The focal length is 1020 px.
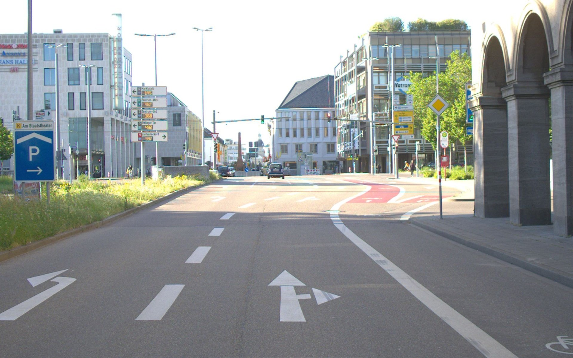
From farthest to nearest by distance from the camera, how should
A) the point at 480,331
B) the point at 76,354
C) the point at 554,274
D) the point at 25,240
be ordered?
the point at 25,240, the point at 554,274, the point at 480,331, the point at 76,354

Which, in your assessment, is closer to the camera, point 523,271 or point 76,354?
point 76,354

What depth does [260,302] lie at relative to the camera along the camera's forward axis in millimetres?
11473

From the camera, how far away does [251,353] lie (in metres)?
8.42

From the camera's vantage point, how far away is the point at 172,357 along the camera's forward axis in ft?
26.8

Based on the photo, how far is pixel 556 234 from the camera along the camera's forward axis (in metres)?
19.6

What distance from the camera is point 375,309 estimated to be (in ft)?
36.3

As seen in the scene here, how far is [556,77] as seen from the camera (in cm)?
1954

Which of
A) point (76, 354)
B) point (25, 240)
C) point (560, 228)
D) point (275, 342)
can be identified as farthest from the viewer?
point (560, 228)

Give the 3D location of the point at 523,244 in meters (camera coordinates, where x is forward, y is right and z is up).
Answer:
(17.97, 4.20, -1.21)

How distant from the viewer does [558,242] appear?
1793cm

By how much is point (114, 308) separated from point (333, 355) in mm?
3408

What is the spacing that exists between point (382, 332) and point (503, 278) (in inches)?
196

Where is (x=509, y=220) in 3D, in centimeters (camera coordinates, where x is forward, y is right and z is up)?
(2419, 532, -107)

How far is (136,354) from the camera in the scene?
830 cm

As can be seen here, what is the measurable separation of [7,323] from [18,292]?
2377 mm

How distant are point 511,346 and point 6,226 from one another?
11734 mm

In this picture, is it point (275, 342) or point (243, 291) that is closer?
point (275, 342)

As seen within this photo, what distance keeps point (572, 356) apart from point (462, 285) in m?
4.87

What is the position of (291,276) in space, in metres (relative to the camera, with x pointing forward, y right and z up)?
(14.11, 0.10, -1.39)

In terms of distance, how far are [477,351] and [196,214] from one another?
2183 cm

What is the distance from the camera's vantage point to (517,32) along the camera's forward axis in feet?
75.7
